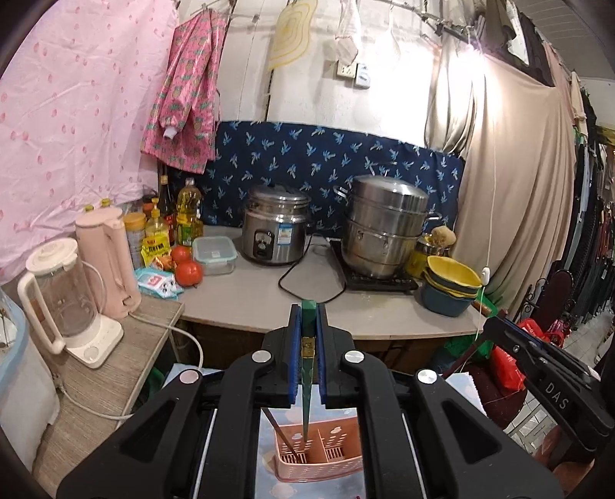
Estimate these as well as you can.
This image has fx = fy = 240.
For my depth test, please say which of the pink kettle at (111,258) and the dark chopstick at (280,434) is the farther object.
The pink kettle
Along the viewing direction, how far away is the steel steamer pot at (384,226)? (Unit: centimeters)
70.3cm
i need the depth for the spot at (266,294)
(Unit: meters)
0.693m
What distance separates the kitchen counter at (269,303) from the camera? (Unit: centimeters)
65.8cm
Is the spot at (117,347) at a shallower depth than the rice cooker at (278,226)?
Yes
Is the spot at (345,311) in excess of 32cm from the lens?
Yes
